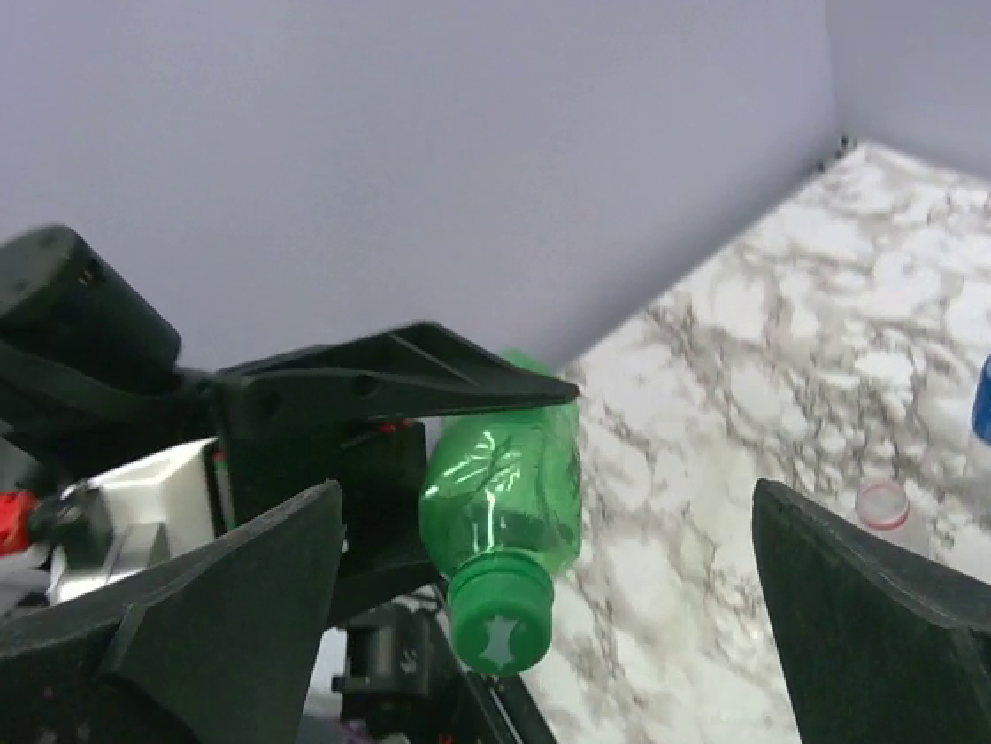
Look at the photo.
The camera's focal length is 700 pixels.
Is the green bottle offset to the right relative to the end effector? no
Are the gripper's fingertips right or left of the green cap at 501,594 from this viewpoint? right
